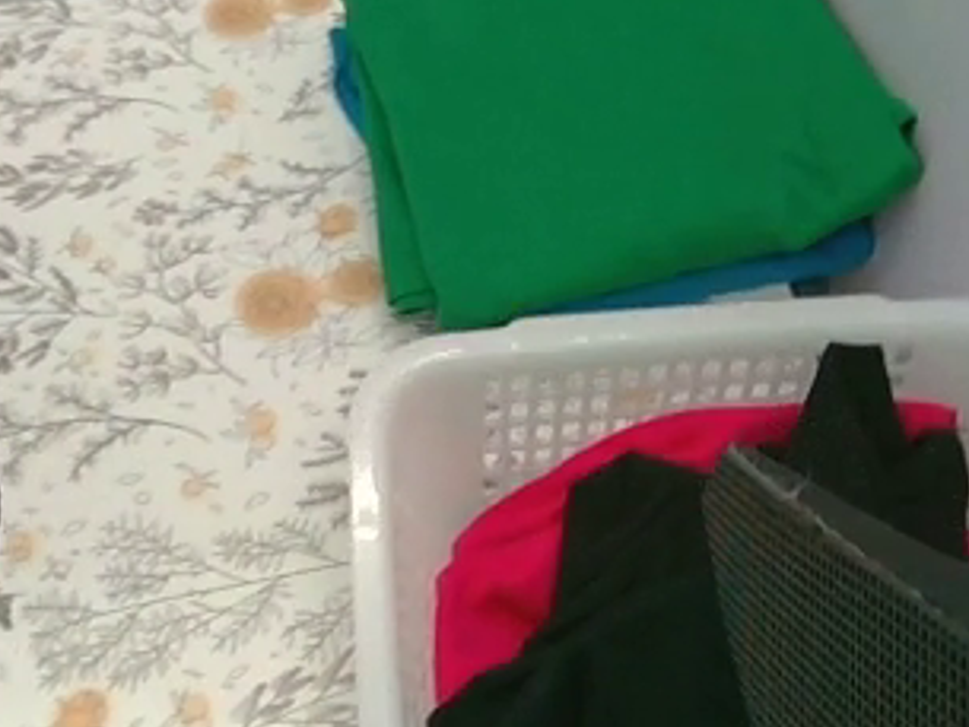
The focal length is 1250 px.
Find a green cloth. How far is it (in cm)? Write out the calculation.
Position in the image: (608, 125)
Edges: (373, 157), (882, 83)
Size in pixels = √((882 − 373)² + (157 − 83)²) = 514 px
Real size ≈ 23.5 cm
Distance = focal length × real size ÷ size in pixels = 1250 × 23.5 ÷ 514 = 57.1 cm
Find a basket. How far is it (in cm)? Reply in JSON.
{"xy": [468, 414], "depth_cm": 47.3}
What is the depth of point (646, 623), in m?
0.392
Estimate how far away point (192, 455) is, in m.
0.560
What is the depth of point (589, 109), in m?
0.592
